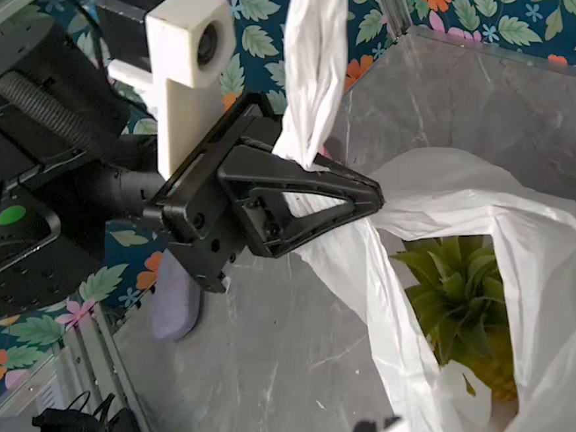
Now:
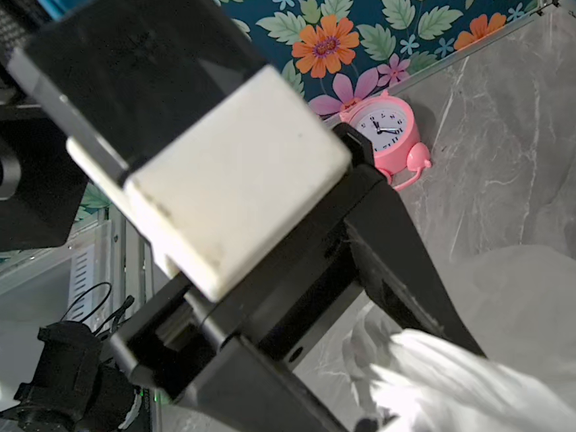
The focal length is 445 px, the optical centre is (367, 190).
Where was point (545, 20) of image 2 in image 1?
[401, 45]
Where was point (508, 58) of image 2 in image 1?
[382, 80]
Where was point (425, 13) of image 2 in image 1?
hidden
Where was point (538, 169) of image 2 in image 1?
[430, 144]
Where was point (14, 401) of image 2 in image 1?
out of view
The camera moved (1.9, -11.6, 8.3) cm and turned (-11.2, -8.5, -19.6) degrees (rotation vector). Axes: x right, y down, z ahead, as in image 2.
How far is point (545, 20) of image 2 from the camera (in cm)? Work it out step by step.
In image 1: (401, 45)
Lens distortion: small, but non-square pixels can throw off triangulation
Depth by eye ≈ 69.5 cm
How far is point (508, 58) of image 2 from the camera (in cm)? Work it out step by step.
In image 1: (382, 80)
Lens distortion: small, but non-square pixels can throw off triangulation
Depth by eye ≈ 67.0 cm
